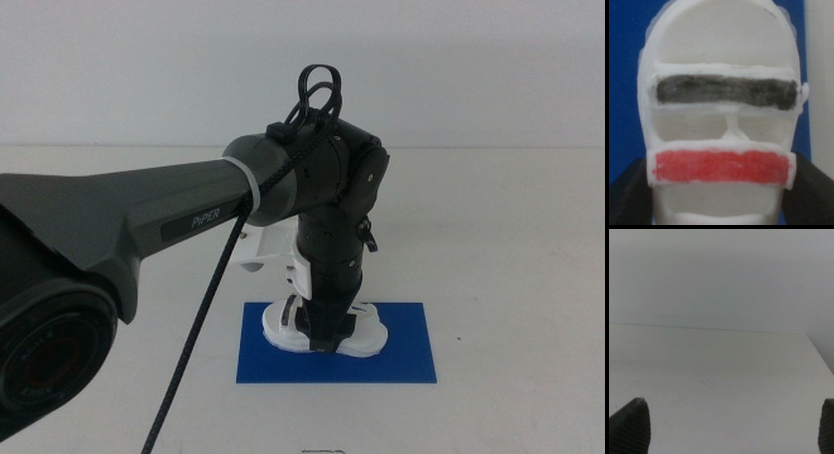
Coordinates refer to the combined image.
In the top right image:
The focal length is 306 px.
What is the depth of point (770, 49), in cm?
9.4
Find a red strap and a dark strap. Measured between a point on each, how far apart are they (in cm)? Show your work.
Red strap: pixel (721, 167), depth ≈ 8.7 cm
Dark strap: pixel (725, 91), depth ≈ 8.9 cm
Offset in the image plane ≈ 2.2 cm
Depth offset = 8.9 − 8.7 = 0.2 cm
Straight-line distance = √(offset in the image plane² + depth offset²) = √(2.2² + 0.2²) = 2.2 cm
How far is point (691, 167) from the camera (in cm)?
8.8
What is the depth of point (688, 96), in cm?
8.9
